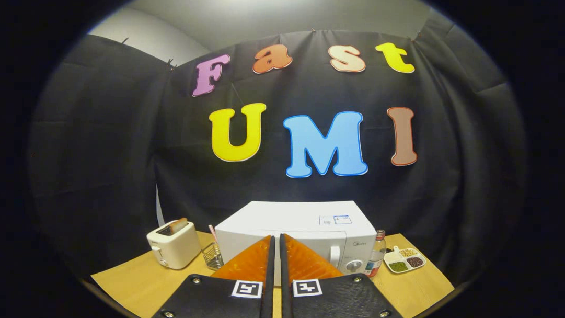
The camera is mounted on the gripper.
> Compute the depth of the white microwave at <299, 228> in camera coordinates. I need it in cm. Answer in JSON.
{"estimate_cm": 37.6}
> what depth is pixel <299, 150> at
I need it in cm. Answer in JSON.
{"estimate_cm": 71.5}
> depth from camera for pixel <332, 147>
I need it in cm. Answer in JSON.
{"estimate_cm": 67.5}
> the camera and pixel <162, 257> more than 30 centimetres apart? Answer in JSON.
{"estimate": true}
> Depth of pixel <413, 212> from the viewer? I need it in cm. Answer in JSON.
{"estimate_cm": 59.8}
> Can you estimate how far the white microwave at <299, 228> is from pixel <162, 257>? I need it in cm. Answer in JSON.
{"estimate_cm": 48.6}
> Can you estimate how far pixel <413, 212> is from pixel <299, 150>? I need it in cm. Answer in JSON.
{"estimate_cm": 64.8}
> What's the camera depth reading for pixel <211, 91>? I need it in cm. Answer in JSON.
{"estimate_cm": 84.8}
